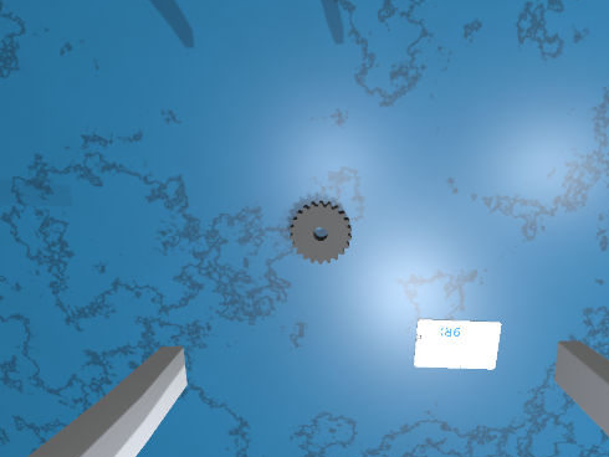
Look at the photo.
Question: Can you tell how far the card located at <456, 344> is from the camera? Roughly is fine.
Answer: The depth is 16 inches.

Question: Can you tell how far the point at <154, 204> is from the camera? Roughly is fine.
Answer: The depth is 16 inches.

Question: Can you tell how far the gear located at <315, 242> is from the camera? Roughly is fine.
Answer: The depth is 15 inches.

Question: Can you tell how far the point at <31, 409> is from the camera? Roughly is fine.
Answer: The depth is 19 inches.

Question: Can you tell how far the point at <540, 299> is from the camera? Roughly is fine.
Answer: The depth is 16 inches.

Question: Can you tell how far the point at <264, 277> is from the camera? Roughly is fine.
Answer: The depth is 16 inches.

